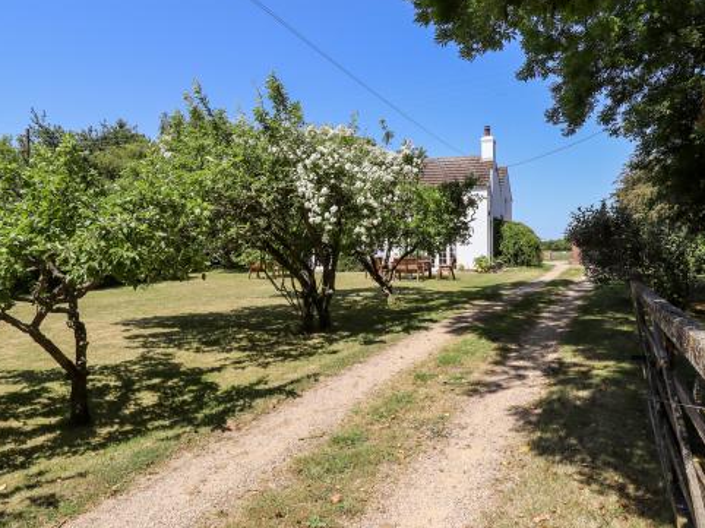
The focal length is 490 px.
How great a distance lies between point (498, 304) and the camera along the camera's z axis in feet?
55.1

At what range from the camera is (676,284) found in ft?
44.2

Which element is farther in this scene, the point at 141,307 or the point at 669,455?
the point at 141,307

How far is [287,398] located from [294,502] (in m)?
3.10

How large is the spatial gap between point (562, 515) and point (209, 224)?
8651 mm

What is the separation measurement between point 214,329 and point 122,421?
22.7ft

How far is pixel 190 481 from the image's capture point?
5.54 metres

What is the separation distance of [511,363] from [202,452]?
594 centimetres

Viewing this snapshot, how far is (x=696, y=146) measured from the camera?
36.9ft

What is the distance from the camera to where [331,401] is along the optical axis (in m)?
7.82

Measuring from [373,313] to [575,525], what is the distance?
11831 millimetres

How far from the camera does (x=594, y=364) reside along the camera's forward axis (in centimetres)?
896

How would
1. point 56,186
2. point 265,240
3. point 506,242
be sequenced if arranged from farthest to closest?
point 506,242 > point 265,240 > point 56,186

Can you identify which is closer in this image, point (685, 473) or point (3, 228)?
point (685, 473)

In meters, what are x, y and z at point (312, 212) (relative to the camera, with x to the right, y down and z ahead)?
(-0.98, -1.27, 11.89)

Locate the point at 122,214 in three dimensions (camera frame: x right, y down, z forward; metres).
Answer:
(-2.96, -0.65, 6.31)

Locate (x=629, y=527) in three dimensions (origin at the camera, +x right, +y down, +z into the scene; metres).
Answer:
(2.38, 2.25, 4.26)

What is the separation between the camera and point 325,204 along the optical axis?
11.9 m

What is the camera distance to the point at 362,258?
16.5 metres

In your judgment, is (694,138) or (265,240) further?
(265,240)

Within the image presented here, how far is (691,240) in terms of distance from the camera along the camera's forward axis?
13965 millimetres

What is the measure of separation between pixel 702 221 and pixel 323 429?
13065 mm

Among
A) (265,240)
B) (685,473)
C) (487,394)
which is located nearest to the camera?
(685,473)
